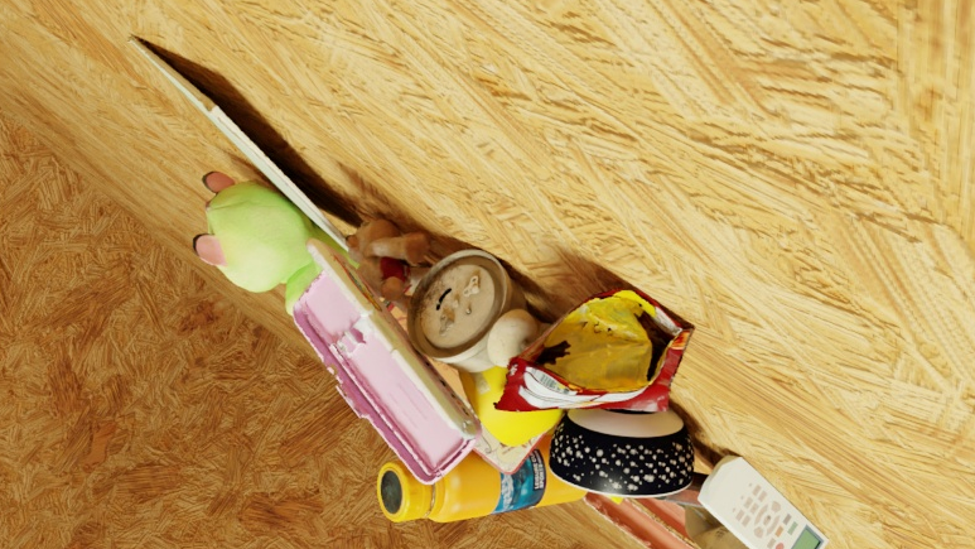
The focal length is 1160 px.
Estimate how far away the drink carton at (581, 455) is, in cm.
130.9
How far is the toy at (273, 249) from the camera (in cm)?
123.8
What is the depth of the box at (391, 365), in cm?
94.8
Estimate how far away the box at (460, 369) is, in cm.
112.2
